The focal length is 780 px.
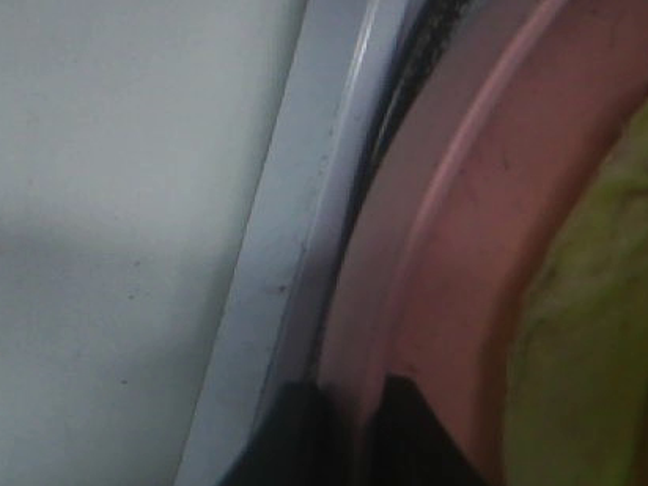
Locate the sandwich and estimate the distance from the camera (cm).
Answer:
[609,313], 14.0 cm

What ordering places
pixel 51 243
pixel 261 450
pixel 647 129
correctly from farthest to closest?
pixel 51 243
pixel 647 129
pixel 261 450

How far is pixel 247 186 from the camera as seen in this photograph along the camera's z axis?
0.655 ft

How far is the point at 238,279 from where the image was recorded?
0.586ft

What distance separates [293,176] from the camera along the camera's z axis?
16.6 centimetres

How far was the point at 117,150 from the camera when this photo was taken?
183 mm

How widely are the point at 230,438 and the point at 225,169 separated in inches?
2.58

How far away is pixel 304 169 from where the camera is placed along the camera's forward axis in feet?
0.53

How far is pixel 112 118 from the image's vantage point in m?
0.18

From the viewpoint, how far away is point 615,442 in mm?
143

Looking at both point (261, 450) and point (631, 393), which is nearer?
point (261, 450)

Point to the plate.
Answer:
[467, 235]

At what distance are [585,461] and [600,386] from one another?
0.046 ft

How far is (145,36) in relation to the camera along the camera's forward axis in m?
0.18

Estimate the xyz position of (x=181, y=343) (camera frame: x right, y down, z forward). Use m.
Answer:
(-0.036, 0.025, 0.200)

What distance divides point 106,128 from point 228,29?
1.48 inches

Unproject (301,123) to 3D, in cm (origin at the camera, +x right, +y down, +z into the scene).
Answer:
(-0.5, -2.5, 16.6)

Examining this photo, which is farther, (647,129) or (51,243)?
(51,243)

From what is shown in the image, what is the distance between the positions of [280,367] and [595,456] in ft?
0.21
